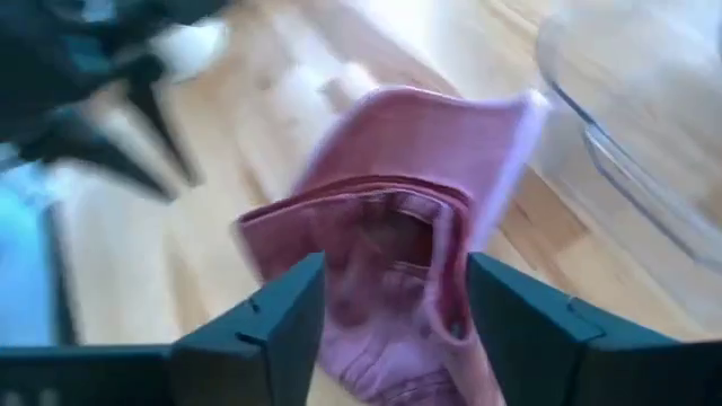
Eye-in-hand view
Give the depth of the spot at (421, 243) relative to the camera. Give it in mm. Tell me briefly. Approximately 254 mm.
The spot at (38, 252) vs the spot at (386, 370), which is nearer the lens? Answer in a sentence. The spot at (386, 370) is in front.
Are the camera and the spot at (305, 148) less than 680 mm apart? Write 1 for yes and 0 for no. 1
